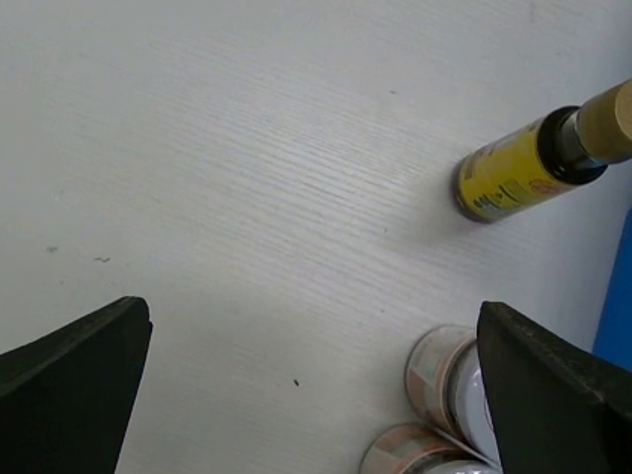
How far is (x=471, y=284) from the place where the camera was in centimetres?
35.9

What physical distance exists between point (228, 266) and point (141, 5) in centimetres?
16.2

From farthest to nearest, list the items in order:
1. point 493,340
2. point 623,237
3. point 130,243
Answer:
point 623,237
point 130,243
point 493,340

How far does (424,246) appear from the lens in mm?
358

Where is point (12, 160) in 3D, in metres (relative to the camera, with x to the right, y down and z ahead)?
(-0.169, -0.042, 0.333)

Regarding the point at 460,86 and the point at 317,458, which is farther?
the point at 460,86

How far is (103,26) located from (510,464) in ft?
1.074

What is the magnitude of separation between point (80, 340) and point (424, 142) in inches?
11.23

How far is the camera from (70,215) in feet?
1.095

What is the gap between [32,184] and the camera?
333 mm

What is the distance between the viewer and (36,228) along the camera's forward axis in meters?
0.331

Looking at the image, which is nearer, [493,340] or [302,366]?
[493,340]

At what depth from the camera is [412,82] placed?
1.207 feet

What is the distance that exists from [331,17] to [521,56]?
0.125m

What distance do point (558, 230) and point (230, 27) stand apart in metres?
0.238

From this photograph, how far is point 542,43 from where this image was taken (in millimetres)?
383

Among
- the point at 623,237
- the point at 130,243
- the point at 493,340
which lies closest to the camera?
the point at 493,340

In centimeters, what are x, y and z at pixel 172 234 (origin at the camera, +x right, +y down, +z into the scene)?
(-8.1, -0.1, 34.0)

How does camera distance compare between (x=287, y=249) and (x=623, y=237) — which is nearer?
(x=287, y=249)

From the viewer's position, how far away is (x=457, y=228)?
362 millimetres

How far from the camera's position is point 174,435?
1.076 ft

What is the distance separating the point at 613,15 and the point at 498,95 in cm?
10.4

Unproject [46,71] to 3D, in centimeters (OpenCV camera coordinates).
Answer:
(-15.3, -9.4, 34.0)
